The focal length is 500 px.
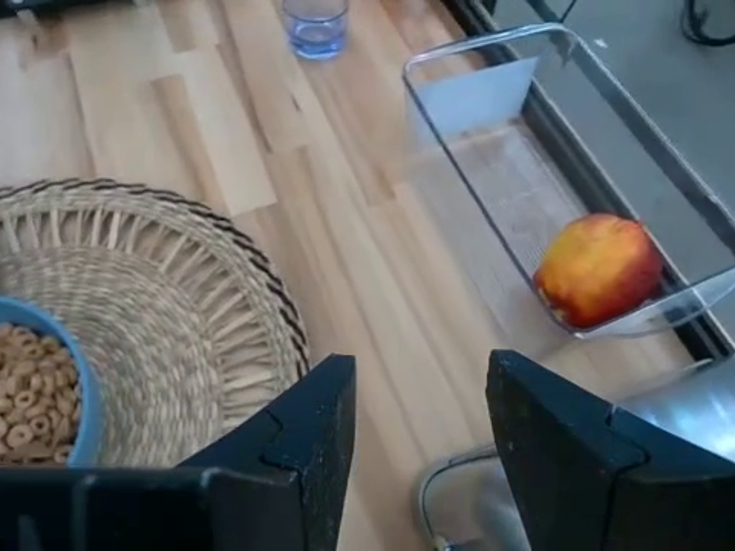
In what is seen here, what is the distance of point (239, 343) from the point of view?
0.35 metres

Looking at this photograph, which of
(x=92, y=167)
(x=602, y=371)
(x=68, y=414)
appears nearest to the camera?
(x=68, y=414)

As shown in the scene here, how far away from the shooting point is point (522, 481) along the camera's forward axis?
0.09 m

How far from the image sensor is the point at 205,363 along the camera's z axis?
0.35 metres

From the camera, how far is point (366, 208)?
1.384 feet

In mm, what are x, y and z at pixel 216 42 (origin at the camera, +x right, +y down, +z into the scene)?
(-151, -234, 504)

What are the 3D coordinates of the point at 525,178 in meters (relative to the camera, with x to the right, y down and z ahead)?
(0.143, -0.087, 0.445)

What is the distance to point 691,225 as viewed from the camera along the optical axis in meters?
0.37

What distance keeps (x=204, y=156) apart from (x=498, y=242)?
0.26 metres

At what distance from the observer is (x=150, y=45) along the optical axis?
49.7 cm

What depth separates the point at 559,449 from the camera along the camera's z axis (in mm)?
73

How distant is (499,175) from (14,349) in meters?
0.38

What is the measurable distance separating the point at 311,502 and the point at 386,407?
11.50 inches

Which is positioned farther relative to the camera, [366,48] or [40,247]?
[366,48]

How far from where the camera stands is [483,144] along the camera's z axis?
1.508ft

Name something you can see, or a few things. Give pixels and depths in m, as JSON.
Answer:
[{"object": "orange-red fruit", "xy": [599, 268], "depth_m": 0.330}]

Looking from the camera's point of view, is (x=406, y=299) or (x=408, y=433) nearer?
(x=408, y=433)

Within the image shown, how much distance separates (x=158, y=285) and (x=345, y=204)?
0.525 feet
